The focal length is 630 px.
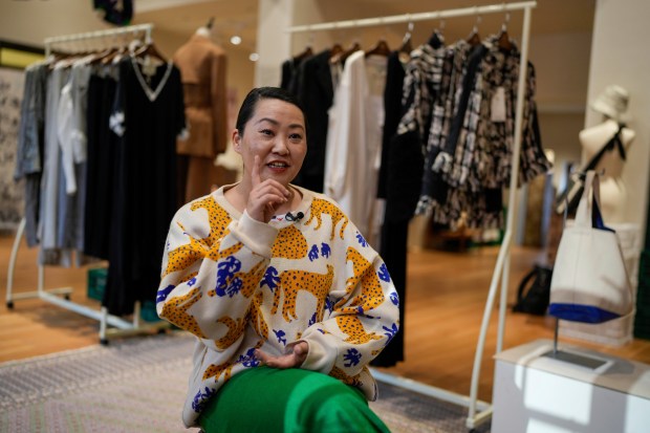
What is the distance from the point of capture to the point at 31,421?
260 centimetres

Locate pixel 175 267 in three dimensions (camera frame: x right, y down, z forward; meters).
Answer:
(-0.33, 0.11, 1.38)

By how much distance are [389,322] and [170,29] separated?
8.03 meters

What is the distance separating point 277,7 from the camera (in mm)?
5246

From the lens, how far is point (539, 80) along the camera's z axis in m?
7.62

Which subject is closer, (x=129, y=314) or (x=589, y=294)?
(x=589, y=294)

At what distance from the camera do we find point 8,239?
586cm

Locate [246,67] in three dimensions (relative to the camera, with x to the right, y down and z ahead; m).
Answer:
(-1.19, -2.26, 9.52)

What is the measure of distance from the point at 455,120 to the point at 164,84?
1.78 metres

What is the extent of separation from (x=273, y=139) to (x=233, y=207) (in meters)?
0.19

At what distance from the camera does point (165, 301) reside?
1.36m

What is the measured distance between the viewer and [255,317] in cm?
146

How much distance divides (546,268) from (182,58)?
3.61m

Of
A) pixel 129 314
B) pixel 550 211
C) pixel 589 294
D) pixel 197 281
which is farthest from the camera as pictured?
pixel 550 211

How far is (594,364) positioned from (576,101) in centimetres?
645

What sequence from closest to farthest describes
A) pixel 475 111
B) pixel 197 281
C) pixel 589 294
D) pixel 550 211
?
pixel 197 281 → pixel 589 294 → pixel 475 111 → pixel 550 211

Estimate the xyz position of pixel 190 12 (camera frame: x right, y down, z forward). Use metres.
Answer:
(-1.63, -2.48, 7.59)

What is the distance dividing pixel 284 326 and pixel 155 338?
2678 millimetres

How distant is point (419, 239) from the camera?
10.1m

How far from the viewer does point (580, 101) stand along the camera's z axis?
8031 millimetres

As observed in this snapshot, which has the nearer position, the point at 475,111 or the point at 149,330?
the point at 475,111

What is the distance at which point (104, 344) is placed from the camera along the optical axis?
369 centimetres
